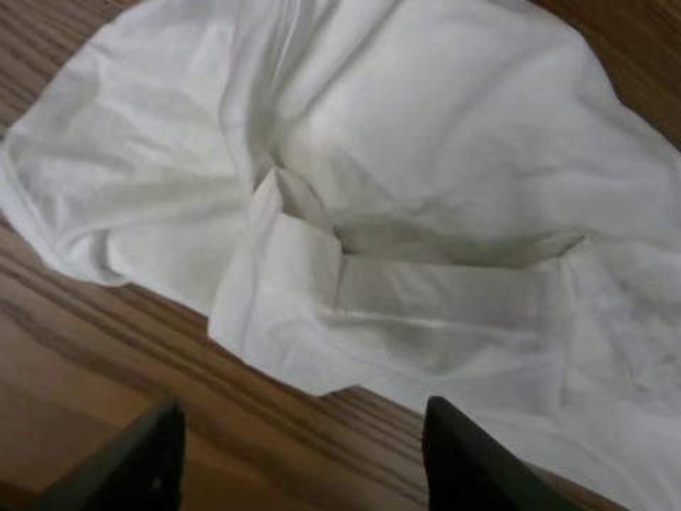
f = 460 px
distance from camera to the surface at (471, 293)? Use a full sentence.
The depth of the surface at (471, 293) is 16.2 cm.

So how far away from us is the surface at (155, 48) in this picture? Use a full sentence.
In camera coordinates, the surface at (155, 48) has a depth of 15.3 cm.

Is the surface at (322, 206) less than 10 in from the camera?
Yep.

